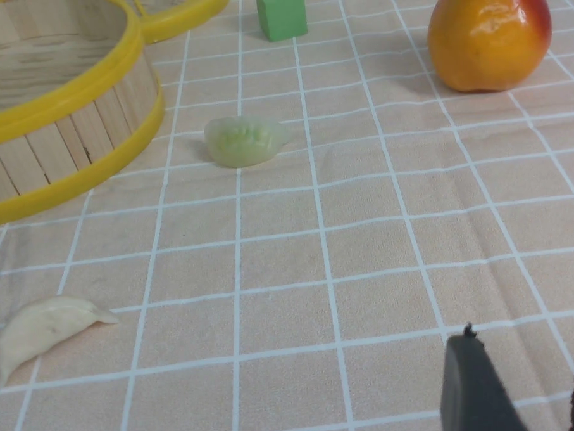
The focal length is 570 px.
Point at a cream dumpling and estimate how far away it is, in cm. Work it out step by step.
Pixel: (44, 326)
Edge pixels: (30, 303), (54, 345)
Size in pixels = sqrt((54 - 30)^2 + (345 - 303)^2) = 48 px
Actual size: about 2.3 cm
Depth = focal length * actual size / size in pixels = 570 * 2.3 / 48 = 27.3 cm
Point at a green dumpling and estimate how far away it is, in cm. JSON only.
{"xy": [244, 140], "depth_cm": 37.6}
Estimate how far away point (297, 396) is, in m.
0.257
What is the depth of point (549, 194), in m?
0.333
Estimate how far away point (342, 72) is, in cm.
46.0
